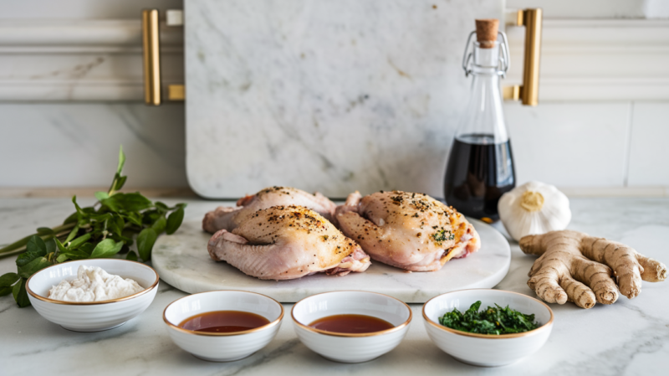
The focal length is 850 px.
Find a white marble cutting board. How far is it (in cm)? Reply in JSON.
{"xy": [380, 277], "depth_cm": 76.9}
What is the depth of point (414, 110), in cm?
104.0
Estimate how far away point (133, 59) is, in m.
1.067
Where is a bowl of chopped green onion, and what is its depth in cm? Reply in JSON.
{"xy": [487, 326], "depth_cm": 62.7}
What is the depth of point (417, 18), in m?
1.015
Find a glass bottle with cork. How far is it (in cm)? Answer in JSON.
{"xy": [481, 130], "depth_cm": 96.3}
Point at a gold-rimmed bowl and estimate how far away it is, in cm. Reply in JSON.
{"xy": [91, 309], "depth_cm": 64.4}
